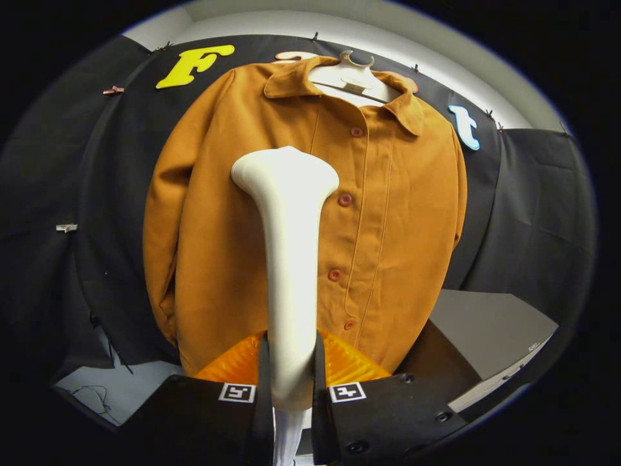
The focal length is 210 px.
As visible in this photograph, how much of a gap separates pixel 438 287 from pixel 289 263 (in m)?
0.25

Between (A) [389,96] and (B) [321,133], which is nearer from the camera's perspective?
(B) [321,133]

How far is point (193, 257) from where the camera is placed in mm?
206

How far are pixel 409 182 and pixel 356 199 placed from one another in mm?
81

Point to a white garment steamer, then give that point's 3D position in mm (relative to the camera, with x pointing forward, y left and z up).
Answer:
(289, 259), at (120, 12, -17)

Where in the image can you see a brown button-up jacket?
[405, 213]

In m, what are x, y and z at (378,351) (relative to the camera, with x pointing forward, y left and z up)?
(0.257, -0.106, -0.198)

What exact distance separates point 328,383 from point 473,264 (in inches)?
42.95

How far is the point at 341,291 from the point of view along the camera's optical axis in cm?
24.3

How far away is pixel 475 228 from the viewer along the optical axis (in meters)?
0.76

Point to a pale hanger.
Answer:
(355, 76)

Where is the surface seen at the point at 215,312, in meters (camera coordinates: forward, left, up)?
(0.218, 0.113, -0.109)

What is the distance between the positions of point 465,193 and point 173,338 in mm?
551

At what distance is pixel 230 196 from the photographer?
0.694 ft

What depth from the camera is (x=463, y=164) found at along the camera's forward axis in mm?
267

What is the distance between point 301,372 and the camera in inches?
3.78

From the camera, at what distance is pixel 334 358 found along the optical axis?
0.09m

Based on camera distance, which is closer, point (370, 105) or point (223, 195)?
point (223, 195)

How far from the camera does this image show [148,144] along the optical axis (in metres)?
0.49

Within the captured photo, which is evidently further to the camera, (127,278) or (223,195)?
(127,278)
